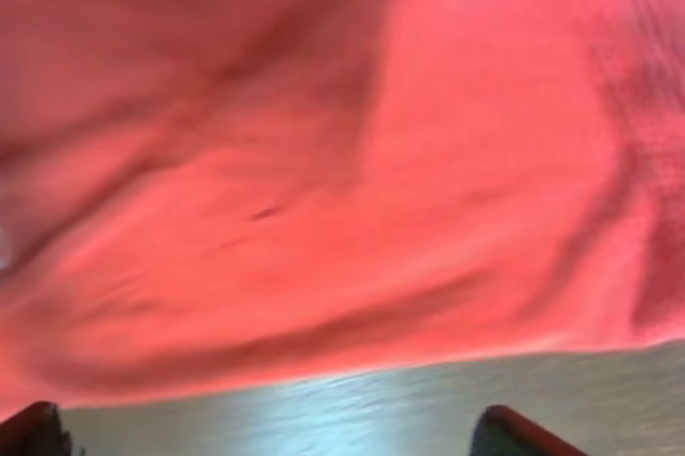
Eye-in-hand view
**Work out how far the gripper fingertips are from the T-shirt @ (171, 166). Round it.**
It's 16 cm.

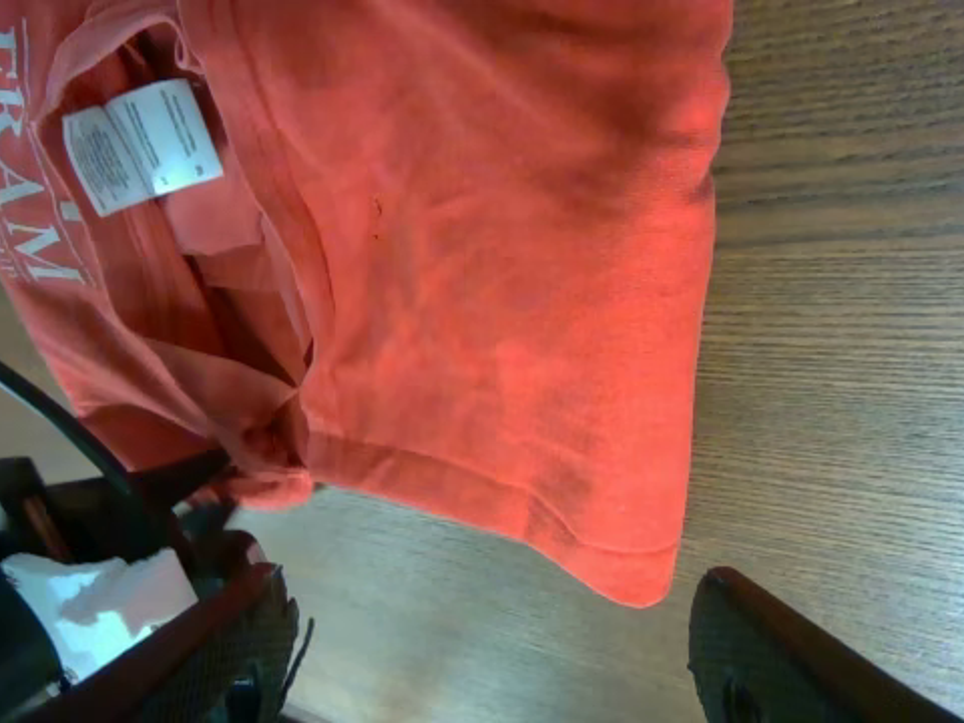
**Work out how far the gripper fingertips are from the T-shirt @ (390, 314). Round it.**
It's 13 cm.

